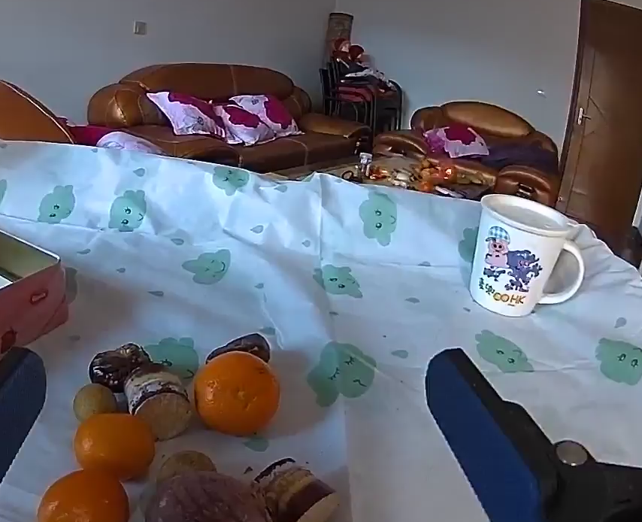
Now determine: the point at (x=518, y=115) or the point at (x=348, y=267), which is farther from the camera? the point at (x=518, y=115)
Could you estimate how far the point at (x=243, y=379) is from the camera (m)? 0.24 metres
Give me the depth of the point at (x=234, y=34). Answer in m. 3.39 metres
Let me know the depth of the point at (x=9, y=37). Answer in m. 1.90 metres
Between the point at (x=386, y=70) and the point at (x=551, y=142), which is further from where the shot was taken? the point at (x=386, y=70)
distance from the point at (x=551, y=142) to the point at (x=9, y=37) (m)? 4.05 metres
